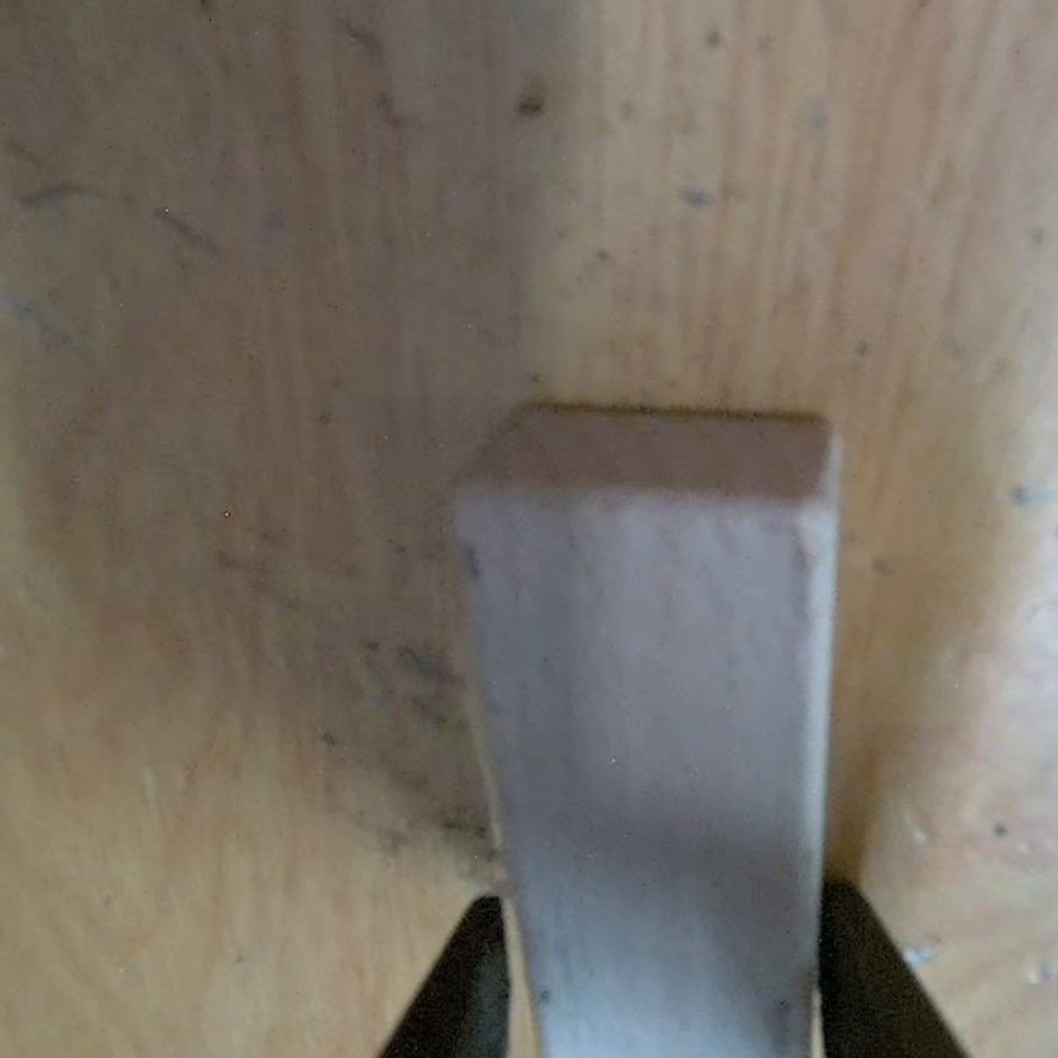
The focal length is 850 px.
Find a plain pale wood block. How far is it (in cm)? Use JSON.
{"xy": [650, 535], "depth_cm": 6.2}
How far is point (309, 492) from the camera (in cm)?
8.4
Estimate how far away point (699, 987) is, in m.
0.08
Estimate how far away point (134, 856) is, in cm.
11.7
